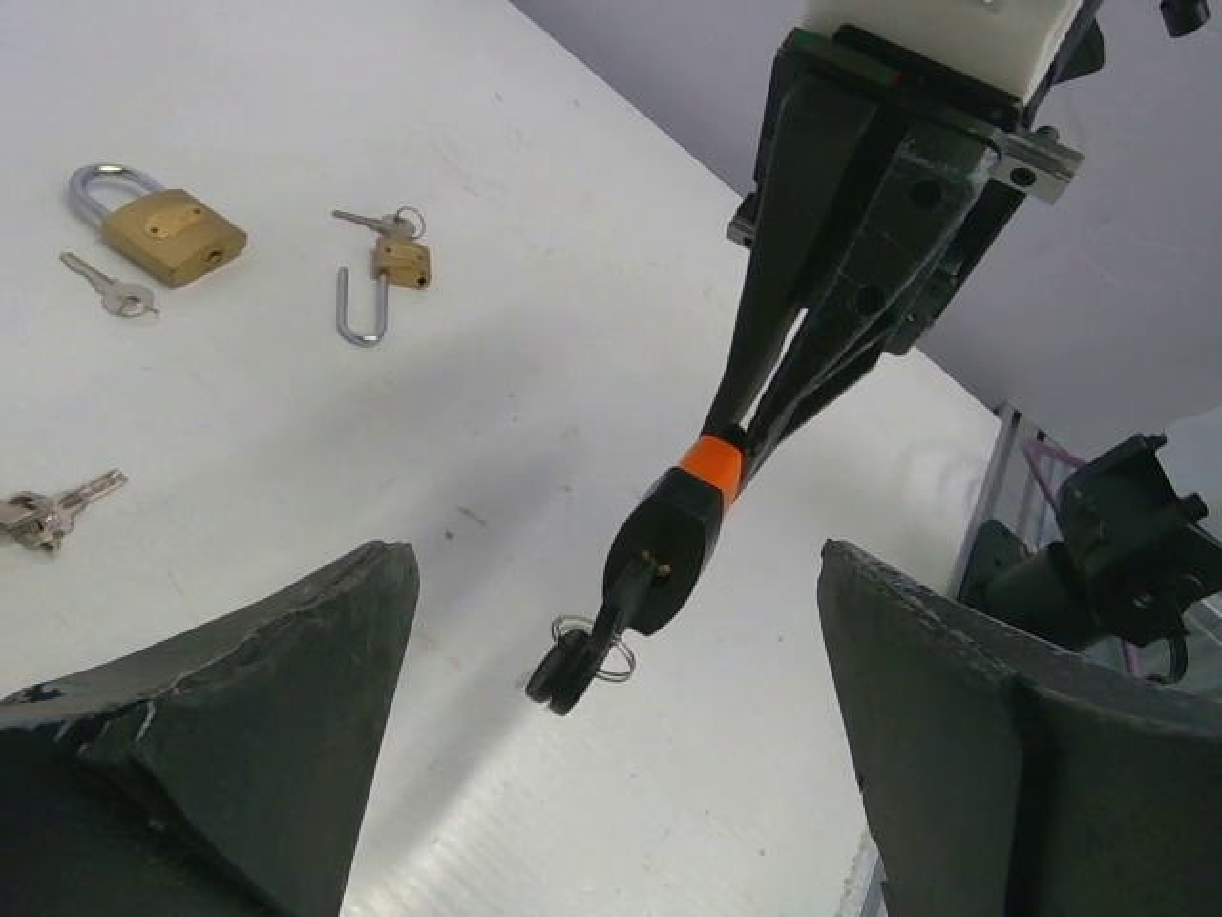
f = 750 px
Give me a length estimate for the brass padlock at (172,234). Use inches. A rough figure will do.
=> about 3 in
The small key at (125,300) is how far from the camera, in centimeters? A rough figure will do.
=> about 33 cm
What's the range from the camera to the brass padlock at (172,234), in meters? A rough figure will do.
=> about 0.35 m
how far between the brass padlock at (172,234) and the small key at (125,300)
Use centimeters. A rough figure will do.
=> about 4 cm
